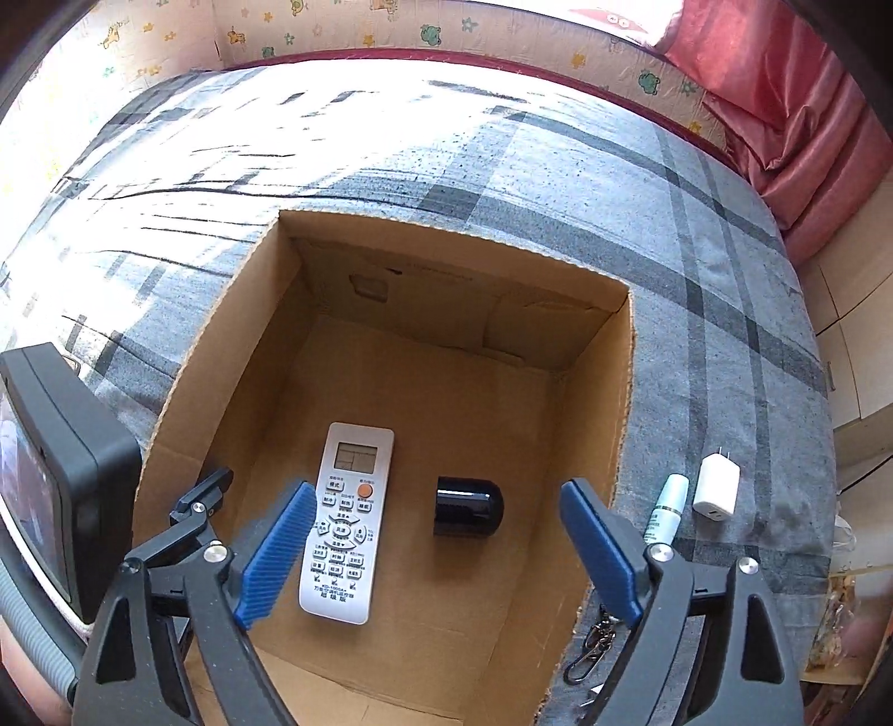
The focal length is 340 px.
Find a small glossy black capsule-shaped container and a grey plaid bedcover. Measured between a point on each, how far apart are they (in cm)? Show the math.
Small glossy black capsule-shaped container: pixel (467, 507), depth ≈ 19.2 cm
Grey plaid bedcover: pixel (558, 168), depth ≈ 38.7 cm
Offset across the image ≈ 40.3 cm
Depth offset = 38.7 - 19.2 = 19.5 cm
Distance = sqrt(offset across the image^2 + depth offset^2) = sqrt(40.3^2 + 19.5^2) = 44.8 cm
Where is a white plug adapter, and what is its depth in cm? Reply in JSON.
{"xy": [716, 487], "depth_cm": 21.7}
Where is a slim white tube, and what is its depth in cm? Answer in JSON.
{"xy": [665, 509], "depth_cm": 21.6}
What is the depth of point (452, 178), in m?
0.357
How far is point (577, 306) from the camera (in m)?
0.183
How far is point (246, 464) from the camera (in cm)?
22.2
